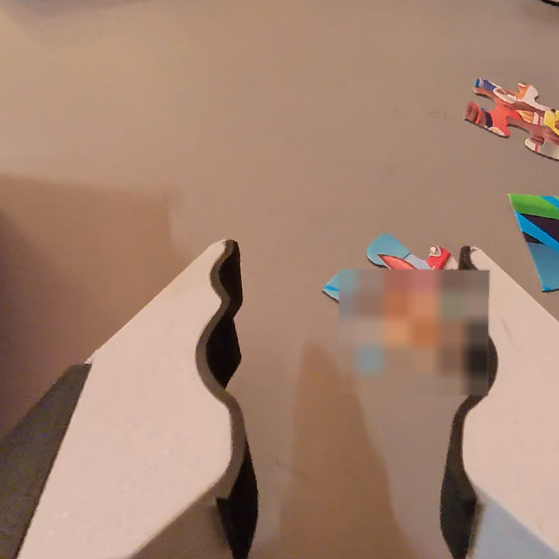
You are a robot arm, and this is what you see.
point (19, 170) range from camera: 22 cm
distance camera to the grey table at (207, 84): 26 cm
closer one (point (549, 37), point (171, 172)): Point (171, 172)
